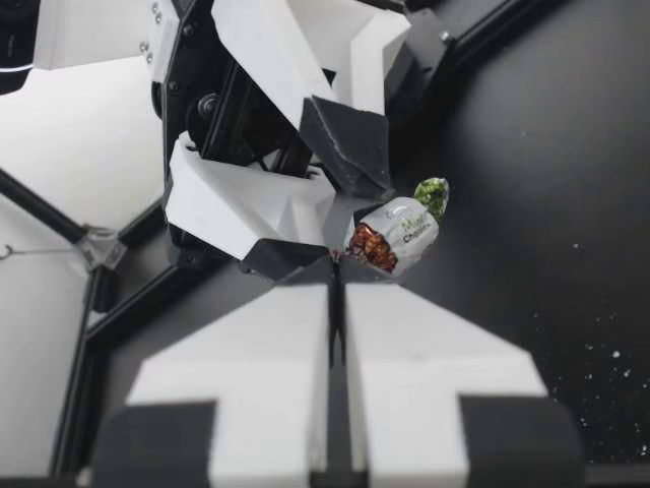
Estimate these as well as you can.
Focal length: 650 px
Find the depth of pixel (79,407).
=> approximately 655 mm
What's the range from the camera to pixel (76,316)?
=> approximately 784 mm
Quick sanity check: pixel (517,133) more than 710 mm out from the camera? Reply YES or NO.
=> NO
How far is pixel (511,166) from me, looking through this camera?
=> approximately 475 mm
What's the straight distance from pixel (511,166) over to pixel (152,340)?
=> approximately 404 mm
